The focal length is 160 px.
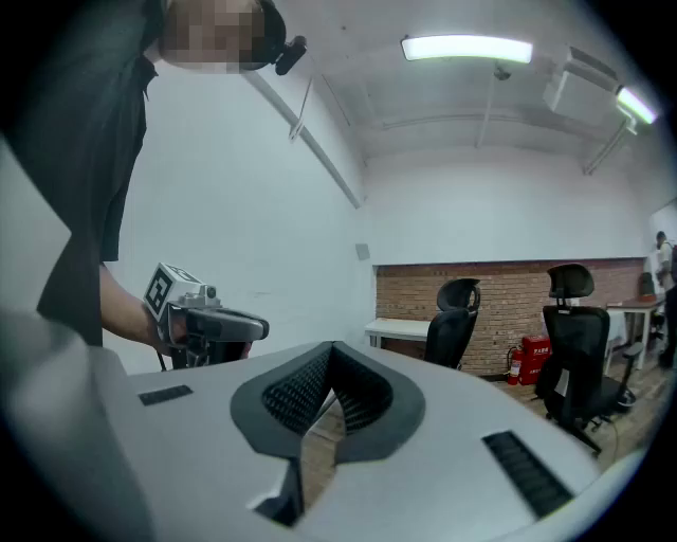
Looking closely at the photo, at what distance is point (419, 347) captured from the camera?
5.572 feet

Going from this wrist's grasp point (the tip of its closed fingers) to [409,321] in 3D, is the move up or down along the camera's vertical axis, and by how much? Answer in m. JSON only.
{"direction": "down", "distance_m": 0.586}

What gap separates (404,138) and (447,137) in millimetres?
635

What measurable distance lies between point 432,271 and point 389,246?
2.023ft

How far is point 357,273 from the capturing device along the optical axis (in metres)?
1.894

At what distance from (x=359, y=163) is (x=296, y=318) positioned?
2.154m

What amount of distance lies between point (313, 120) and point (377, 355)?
1576 millimetres

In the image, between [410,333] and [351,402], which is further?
[410,333]

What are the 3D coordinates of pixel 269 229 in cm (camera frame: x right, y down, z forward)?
(-34.1, -19.2, 76.2)

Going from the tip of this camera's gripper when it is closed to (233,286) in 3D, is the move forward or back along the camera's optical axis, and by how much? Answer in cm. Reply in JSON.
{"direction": "forward", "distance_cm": 47.7}

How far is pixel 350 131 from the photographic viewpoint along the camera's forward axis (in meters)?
1.777

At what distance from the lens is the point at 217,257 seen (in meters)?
0.526

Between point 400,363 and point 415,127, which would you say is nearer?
point 400,363

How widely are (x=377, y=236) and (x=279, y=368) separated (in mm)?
2100

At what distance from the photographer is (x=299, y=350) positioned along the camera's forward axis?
9.1 cm

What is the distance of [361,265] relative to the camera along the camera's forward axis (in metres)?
2.037

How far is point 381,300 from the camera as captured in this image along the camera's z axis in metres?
2.027

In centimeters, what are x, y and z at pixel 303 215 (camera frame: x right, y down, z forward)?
(-22.2, -34.2, 101.7)

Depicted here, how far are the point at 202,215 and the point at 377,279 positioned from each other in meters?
1.961

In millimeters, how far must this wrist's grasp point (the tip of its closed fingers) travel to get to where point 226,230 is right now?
658

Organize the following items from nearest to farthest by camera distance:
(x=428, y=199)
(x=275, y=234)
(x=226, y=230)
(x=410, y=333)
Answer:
(x=226, y=230), (x=275, y=234), (x=410, y=333), (x=428, y=199)

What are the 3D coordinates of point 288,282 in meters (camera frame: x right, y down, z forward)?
(-0.273, 0.085, 0.879)

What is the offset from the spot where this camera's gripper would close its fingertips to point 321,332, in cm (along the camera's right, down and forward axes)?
(-11.2, 44.7, 105.3)

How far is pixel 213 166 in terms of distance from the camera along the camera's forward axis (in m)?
0.477

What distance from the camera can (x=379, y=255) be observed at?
6.575ft

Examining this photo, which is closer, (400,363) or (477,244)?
(400,363)

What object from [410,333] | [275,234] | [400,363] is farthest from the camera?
[410,333]
